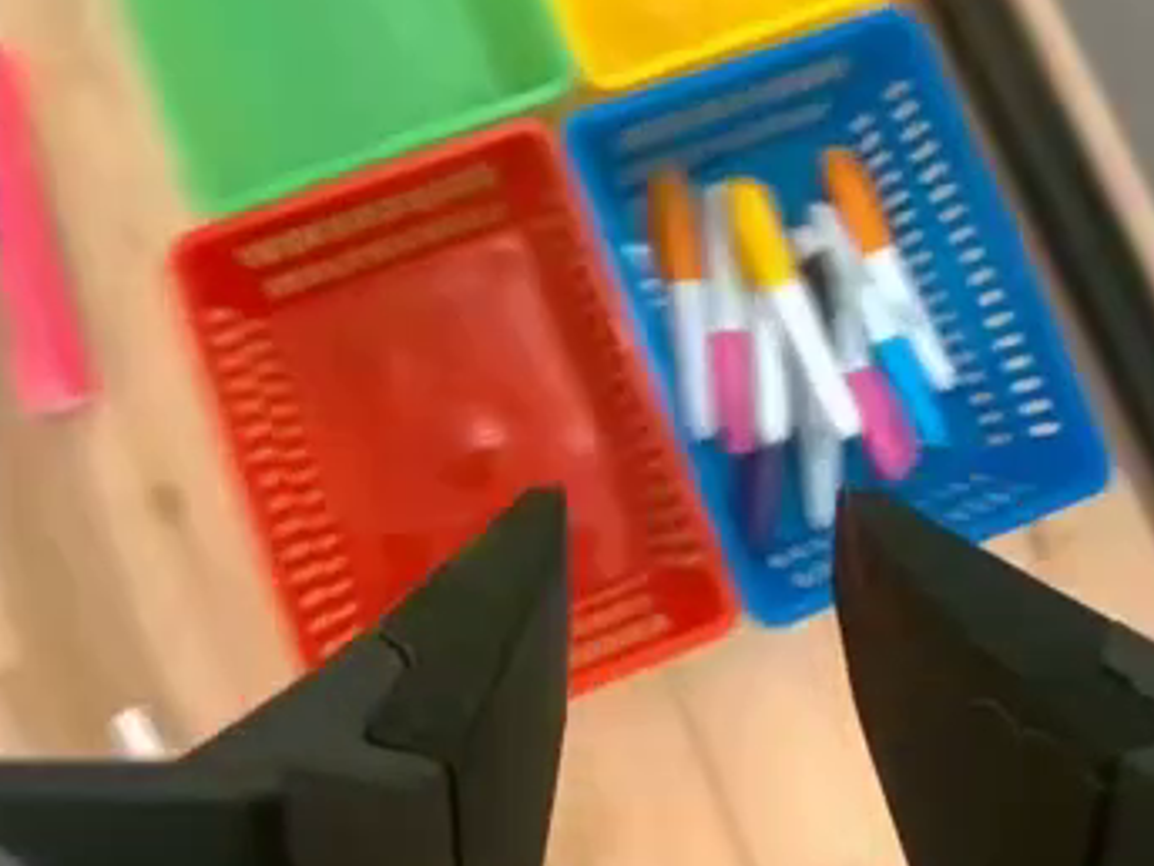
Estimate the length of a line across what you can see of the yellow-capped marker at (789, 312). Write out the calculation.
True size ≈ 8.5 cm
Opposite edges: (738, 184), (839, 436)
Apparent size = √((839 - 738)² + (436 - 184)²) = 271 px
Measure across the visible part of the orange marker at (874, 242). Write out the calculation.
True size ≈ 8.6 cm
Opposite edges: (833, 149), (939, 388)
Apparent size = √((939 - 833)² + (388 - 149)²) = 261 px
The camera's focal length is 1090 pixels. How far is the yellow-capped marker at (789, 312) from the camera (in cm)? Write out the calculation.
Depth = focal length · true size / apparent size = 1090 · 8.5 / 271 = 34.2 cm
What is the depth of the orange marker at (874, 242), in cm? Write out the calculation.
Depth = focal length · true size / apparent size = 1090 · 8.6 / 261 = 35.9 cm
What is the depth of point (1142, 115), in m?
1.305
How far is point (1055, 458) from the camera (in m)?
0.322
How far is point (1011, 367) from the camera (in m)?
0.335
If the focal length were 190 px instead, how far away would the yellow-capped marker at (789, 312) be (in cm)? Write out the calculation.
Depth = focal length · true size / apparent size = 190 · 8.5 / 271 = 6.0 cm
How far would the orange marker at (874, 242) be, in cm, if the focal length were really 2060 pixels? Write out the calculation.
Depth = focal length · true size / apparent size = 2060 · 8.6 / 261 = 67.9 cm
